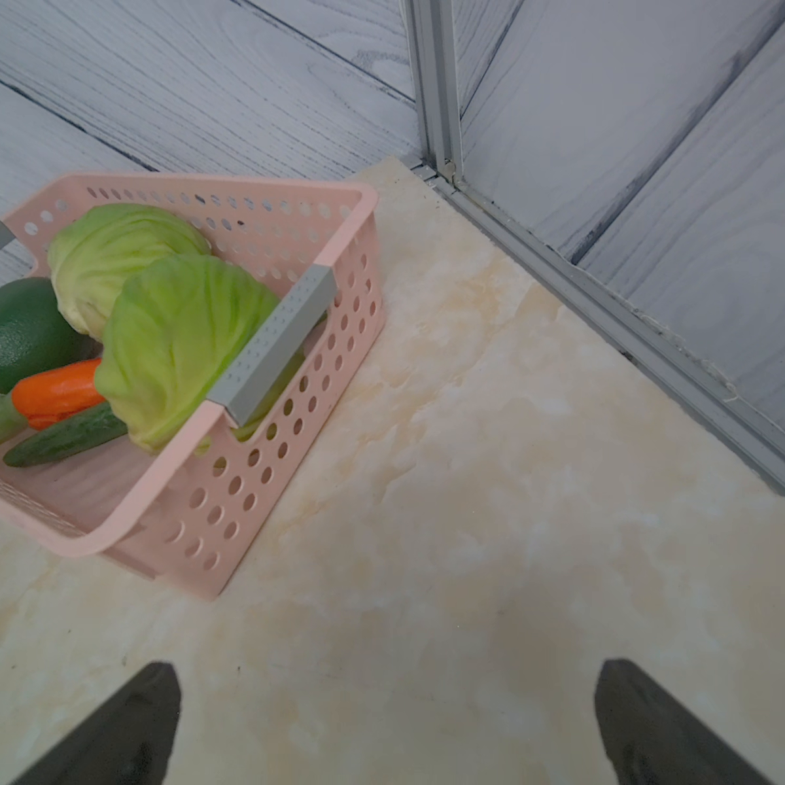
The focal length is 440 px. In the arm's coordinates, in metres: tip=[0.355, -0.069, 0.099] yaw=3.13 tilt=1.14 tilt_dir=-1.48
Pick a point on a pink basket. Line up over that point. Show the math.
Pink basket: at (173, 511)
Where the gripper would land: (438, 707)
Gap right in the image ≈ -0.084 m
Gap up in the image ≈ 0.049 m
Image right, in the arm's axes = (cos(yaw), sin(yaw)) = (cos(3.13), sin(3.13)) = (-1.000, 0.012)
Image up, in the arm's axes = (-sin(yaw), cos(yaw)) = (-0.012, -1.000)
Move = gap right · image right + gap up · image up = -0.084 · (-1.000, 0.012) + 0.049 · (-0.012, -1.000) = (0.083, -0.050) m
Goal = tip + move = (0.355, -0.069) + (0.083, -0.050) = (0.438, -0.119) m
Distance to move = √(0.083² + (-0.050)²) = 0.097 m
Lined up to begin with (within 0.02 m)? 0.097 ≥ 0.02, so no
